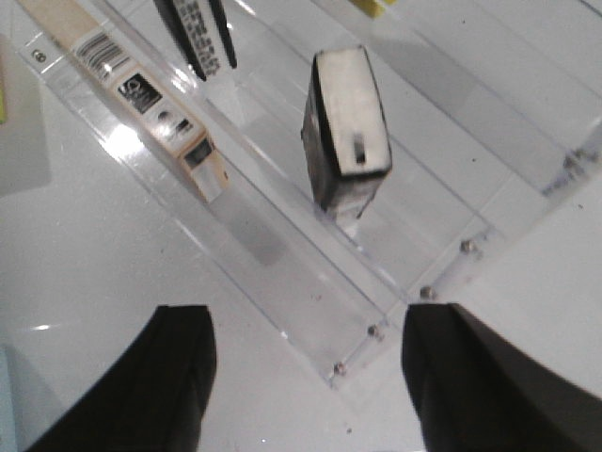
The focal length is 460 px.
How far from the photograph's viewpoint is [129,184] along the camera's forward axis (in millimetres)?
336

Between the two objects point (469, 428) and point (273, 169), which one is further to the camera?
point (273, 169)

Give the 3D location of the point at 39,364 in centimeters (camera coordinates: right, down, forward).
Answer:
(-16.8, 9.7, 30.4)

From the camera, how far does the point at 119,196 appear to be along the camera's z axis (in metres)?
0.334

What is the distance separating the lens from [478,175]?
1.106 feet

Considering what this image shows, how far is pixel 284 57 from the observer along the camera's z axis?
0.363 m

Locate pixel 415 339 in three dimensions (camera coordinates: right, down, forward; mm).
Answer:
(27, 28, 107)

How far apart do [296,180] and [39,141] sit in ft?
0.632

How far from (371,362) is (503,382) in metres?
0.230

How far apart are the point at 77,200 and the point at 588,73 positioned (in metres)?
0.394

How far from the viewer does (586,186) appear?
335mm

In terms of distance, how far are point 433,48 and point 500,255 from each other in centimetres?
16.7

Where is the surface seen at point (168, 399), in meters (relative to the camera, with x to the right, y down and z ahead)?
(-0.023, 0.032, 0.081)

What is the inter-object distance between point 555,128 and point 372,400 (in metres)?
0.237

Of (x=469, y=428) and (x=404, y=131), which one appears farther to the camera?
(x=404, y=131)

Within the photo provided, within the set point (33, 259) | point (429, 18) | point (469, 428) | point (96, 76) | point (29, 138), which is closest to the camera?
point (469, 428)

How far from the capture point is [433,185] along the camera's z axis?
0.335m

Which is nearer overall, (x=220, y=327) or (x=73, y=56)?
(x=73, y=56)

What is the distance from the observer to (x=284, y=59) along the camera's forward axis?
0.362 metres

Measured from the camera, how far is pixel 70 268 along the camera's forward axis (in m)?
0.320

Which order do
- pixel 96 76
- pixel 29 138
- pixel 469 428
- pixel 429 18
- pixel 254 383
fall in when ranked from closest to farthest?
1. pixel 469 428
2. pixel 96 76
3. pixel 254 383
4. pixel 29 138
5. pixel 429 18

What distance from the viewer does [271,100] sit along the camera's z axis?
35.3 centimetres

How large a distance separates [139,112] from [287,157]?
118 millimetres
